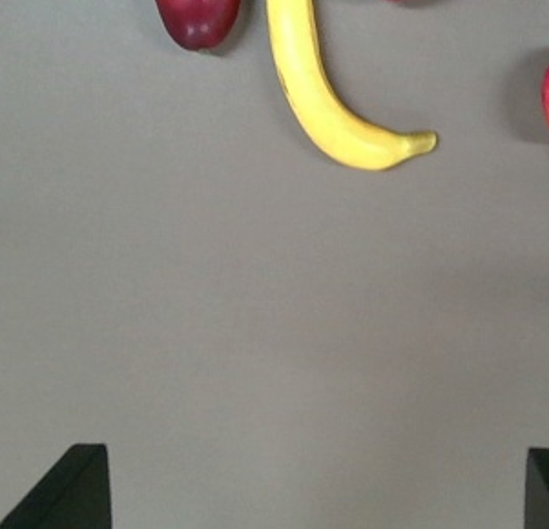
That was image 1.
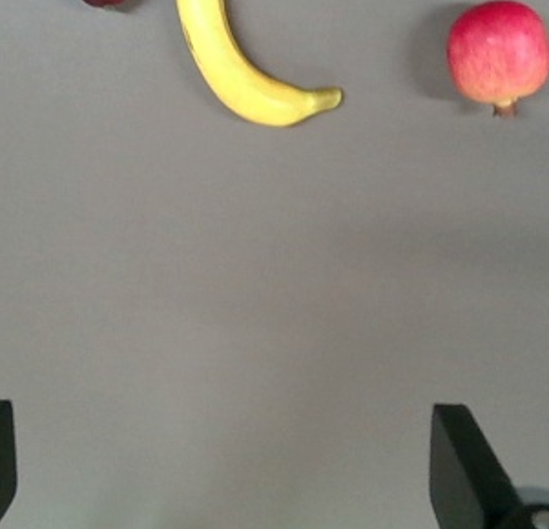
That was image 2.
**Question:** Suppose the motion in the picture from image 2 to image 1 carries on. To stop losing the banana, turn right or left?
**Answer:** right

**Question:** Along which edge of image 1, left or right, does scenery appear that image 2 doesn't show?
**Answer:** left

